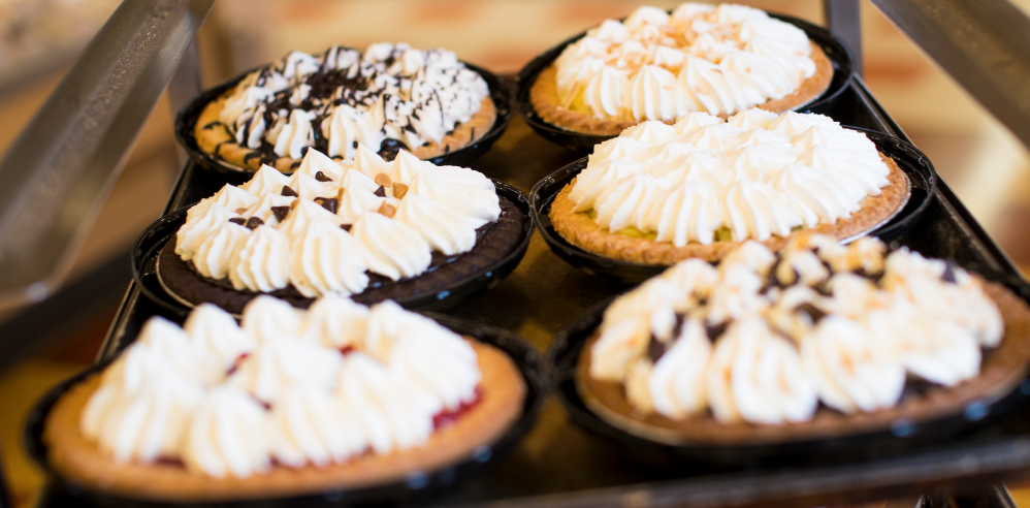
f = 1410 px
The actual distance between the pastry located at (x=283, y=404) and the golden pie crust located at (x=282, y=477) is close to 3.5 centimeters.
The actual distance between the black plastic pie tray located at (x=641, y=273) and the chocolate tart shell located at (x=408, y=292) is close to 13.3 centimeters.
The actual distance between point (x=870, y=421) and point (x=617, y=417) is close to 11.7 centimeters.
